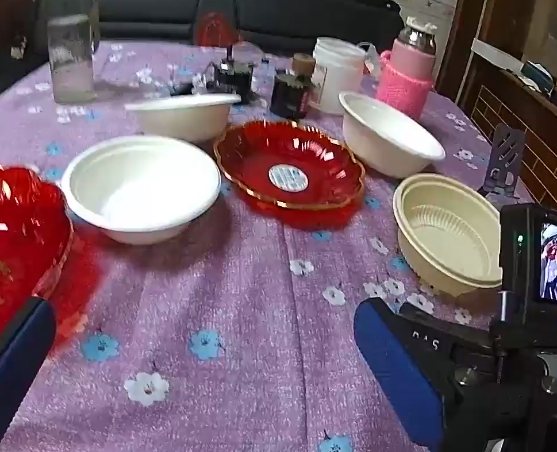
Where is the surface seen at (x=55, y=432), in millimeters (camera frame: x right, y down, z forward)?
(-120, 126, 149)

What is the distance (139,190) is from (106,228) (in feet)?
0.333

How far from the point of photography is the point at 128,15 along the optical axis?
1.244 metres

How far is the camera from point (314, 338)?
250 millimetres

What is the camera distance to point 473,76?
1.330m

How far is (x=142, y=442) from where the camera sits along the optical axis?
0.548 feet

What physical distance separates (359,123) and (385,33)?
4.521 ft

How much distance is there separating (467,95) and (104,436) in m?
1.738

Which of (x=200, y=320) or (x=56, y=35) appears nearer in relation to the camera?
(x=200, y=320)

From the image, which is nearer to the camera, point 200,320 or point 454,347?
point 454,347

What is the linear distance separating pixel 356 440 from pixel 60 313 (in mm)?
219

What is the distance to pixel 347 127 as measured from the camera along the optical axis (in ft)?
1.305

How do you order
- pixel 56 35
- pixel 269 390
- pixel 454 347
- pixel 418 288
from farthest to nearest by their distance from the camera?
pixel 56 35
pixel 418 288
pixel 269 390
pixel 454 347

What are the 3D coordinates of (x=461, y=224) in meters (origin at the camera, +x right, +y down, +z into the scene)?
(0.212, 0.003, 0.368)

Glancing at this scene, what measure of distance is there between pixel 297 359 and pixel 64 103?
18.07 inches

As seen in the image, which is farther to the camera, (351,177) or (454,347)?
(351,177)

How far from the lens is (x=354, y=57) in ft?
1.574

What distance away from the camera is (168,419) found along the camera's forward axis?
0.597 ft

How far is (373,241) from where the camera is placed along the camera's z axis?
335 millimetres

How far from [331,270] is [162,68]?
0.482 meters

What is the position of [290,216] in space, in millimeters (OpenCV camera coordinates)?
(12, -9, 343)

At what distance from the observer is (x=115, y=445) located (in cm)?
16.0

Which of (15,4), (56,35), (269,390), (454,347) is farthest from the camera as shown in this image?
(15,4)
